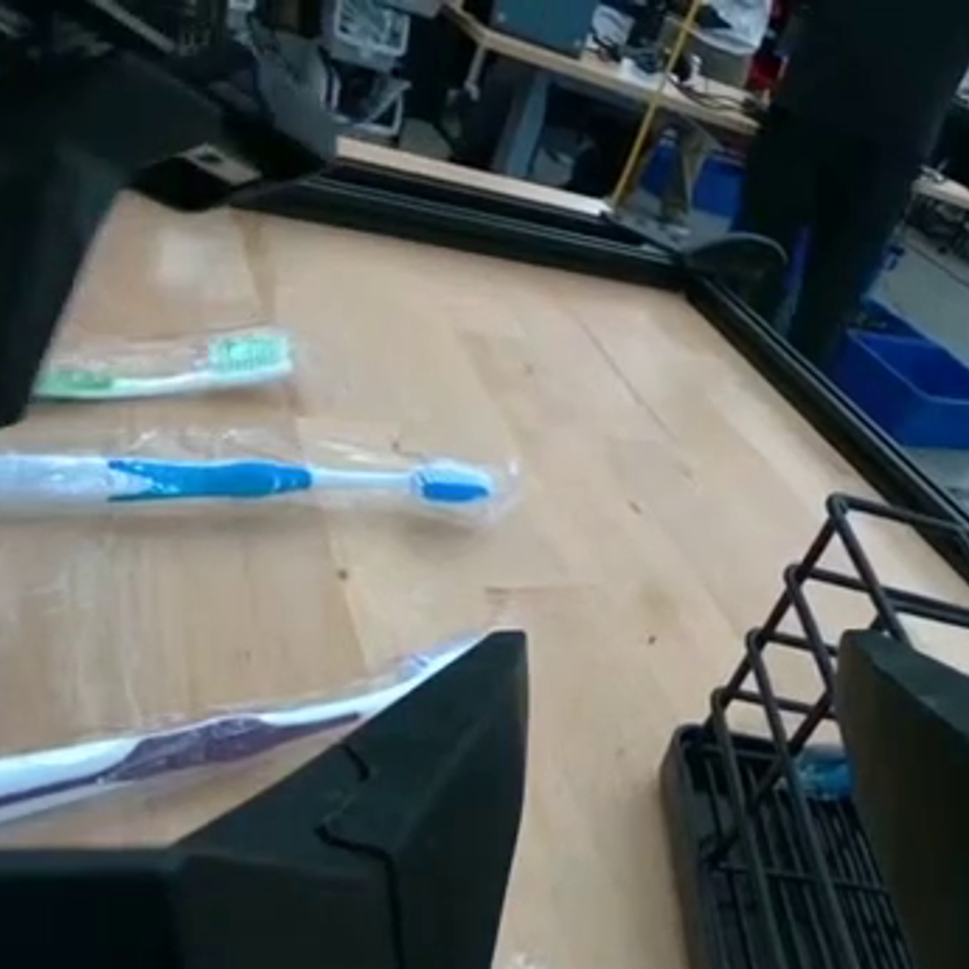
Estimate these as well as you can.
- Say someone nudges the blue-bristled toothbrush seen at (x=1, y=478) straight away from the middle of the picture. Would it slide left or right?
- Left
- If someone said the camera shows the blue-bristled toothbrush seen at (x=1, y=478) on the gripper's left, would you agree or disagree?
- Agree
